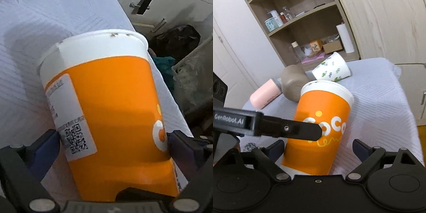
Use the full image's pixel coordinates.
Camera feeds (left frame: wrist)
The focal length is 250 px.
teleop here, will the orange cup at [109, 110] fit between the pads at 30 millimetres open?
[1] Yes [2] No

[2]

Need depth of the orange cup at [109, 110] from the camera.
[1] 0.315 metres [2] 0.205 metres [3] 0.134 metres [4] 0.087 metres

[3]

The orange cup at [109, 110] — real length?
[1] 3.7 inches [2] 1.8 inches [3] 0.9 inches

[1]

